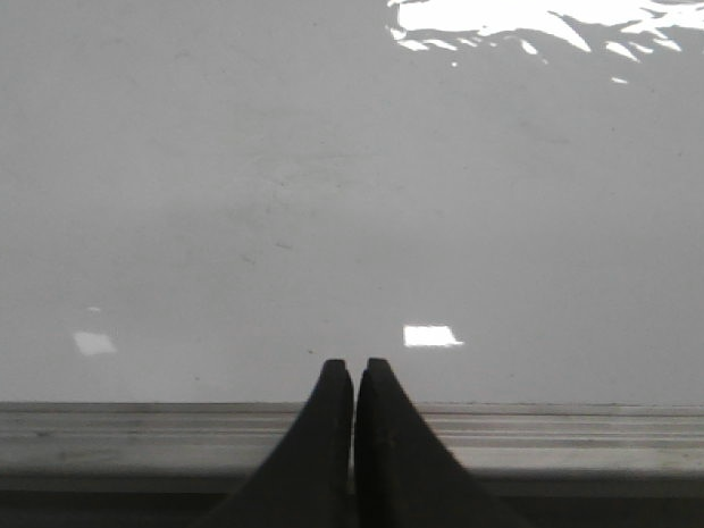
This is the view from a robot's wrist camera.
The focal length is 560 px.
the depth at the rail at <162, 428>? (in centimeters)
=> Roughly 18 cm
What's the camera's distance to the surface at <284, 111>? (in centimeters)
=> Roughly 18 cm
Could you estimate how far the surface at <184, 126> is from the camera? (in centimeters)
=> Roughly 18 cm
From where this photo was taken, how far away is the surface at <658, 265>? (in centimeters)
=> Roughly 18 cm
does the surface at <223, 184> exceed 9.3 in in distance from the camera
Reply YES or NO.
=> NO
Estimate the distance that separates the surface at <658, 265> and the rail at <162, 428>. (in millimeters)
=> Roughly 164 mm
